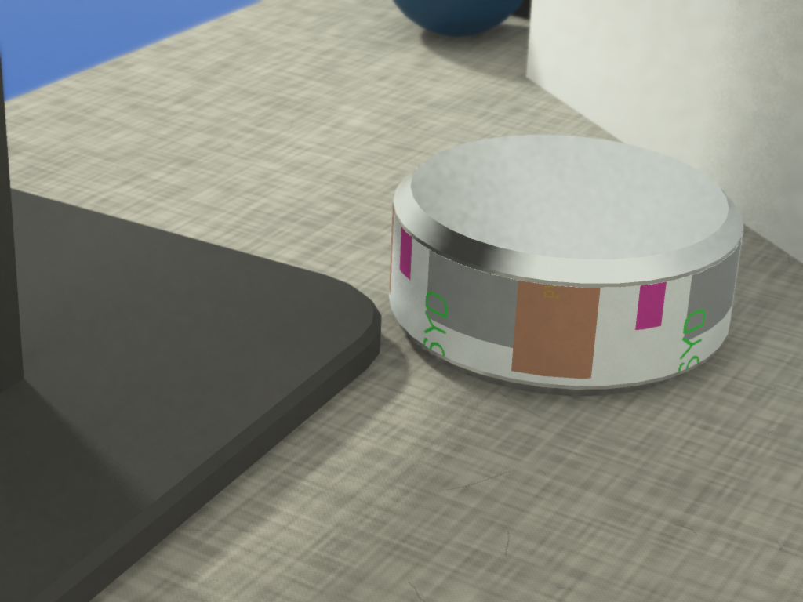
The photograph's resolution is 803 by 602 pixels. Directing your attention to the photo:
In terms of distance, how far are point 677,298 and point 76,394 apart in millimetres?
135

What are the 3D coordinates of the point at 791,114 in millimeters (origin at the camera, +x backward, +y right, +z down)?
(-455, 106, -50)

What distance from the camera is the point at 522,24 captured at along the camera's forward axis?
64.6 centimetres

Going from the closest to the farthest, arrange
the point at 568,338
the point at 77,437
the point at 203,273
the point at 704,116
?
the point at 77,437, the point at 568,338, the point at 203,273, the point at 704,116

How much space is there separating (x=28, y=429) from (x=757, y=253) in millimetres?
215

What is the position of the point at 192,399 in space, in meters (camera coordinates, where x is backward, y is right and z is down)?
(-0.362, -0.045, 0.021)

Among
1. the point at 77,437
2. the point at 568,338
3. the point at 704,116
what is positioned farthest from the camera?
the point at 704,116

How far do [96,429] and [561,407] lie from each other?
106mm

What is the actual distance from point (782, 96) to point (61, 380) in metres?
0.212

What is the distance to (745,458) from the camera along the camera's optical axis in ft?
1.210

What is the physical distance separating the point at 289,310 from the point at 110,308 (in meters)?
0.042

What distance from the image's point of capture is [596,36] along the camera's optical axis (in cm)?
54.3

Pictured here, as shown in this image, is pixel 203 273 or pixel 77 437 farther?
pixel 203 273

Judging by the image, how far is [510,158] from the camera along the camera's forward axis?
42.7 centimetres

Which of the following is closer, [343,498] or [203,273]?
[343,498]

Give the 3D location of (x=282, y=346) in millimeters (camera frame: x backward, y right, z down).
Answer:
(-385, -27, 10)

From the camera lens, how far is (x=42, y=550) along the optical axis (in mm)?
311

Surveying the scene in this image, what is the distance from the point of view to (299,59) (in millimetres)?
599

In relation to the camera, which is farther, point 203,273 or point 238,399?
point 203,273

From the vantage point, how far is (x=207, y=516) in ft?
1.118

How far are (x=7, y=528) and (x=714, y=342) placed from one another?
0.174 metres

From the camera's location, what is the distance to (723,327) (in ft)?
1.322

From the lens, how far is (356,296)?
410mm
